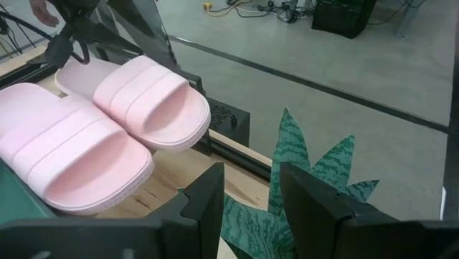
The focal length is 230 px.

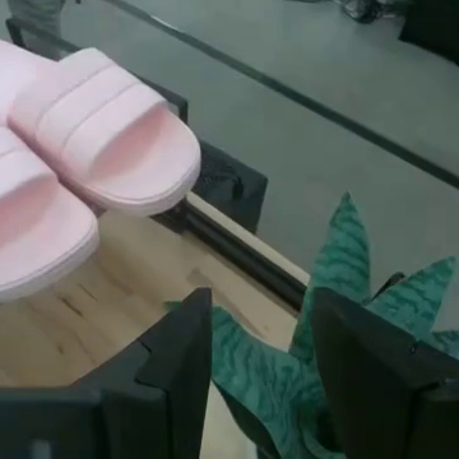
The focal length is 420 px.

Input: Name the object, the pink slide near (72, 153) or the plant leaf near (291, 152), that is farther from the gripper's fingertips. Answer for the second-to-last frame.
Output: pink slide
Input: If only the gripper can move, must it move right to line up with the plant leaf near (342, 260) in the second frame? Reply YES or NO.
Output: YES.
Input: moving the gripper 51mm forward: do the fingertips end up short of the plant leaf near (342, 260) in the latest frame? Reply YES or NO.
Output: YES.
